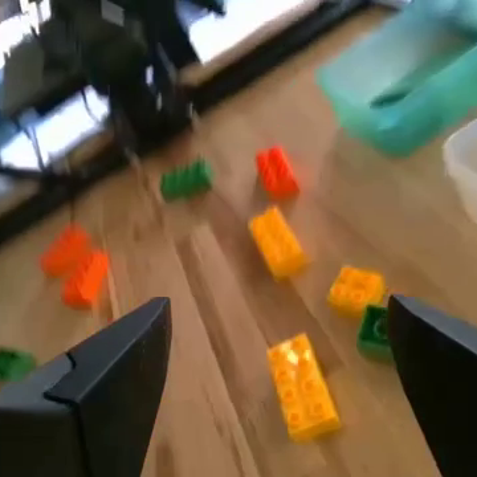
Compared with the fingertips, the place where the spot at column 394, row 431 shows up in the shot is lower.
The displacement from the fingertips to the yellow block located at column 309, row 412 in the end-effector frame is 3.2 centimeters right, 14.6 centimeters down and 12.4 centimeters forward.
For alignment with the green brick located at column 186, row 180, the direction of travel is left.
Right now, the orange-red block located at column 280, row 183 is 34.4 centimeters from the gripper tips.
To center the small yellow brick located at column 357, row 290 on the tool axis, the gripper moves 7.3 centimeters right and 9.0 centimeters down.
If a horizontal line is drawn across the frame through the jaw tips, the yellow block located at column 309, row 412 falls below it.
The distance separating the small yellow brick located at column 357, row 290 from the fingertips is 22.1 centimeters.
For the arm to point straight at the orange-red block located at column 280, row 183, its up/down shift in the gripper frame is 4.6 centimeters down.
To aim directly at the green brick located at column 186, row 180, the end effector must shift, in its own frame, down.
